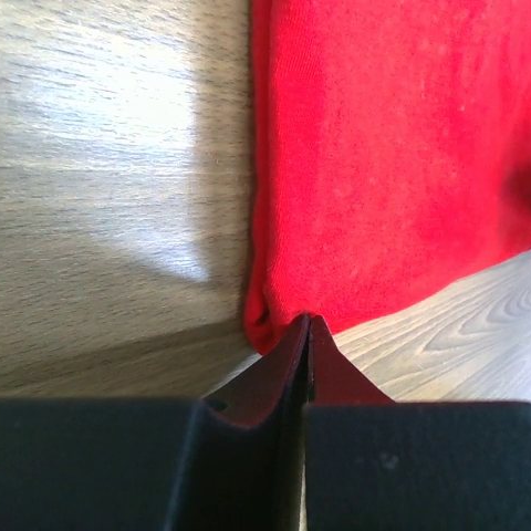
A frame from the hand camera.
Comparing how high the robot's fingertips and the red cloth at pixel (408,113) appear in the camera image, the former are lower.
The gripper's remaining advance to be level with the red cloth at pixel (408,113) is 7.4 cm.
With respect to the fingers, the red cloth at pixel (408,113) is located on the right.
